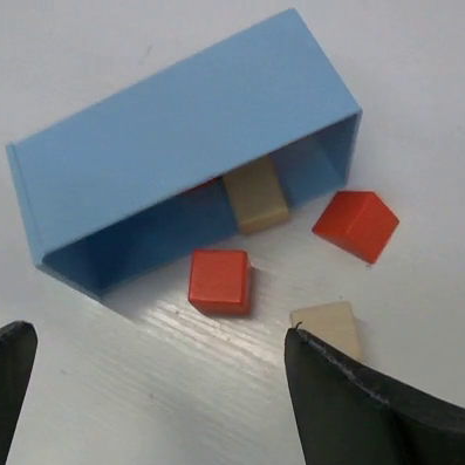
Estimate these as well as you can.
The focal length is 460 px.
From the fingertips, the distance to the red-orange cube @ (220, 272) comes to 10.1 cm.
